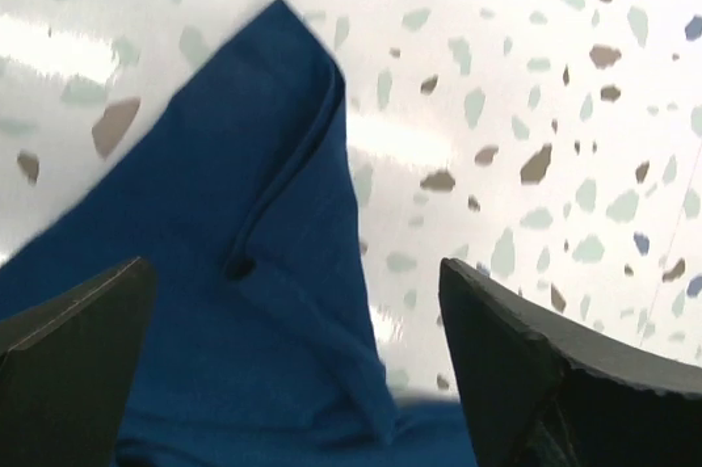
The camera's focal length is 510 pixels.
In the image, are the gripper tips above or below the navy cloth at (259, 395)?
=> above
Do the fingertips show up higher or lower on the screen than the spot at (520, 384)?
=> higher
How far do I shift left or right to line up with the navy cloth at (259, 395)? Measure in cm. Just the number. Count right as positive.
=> -2.1
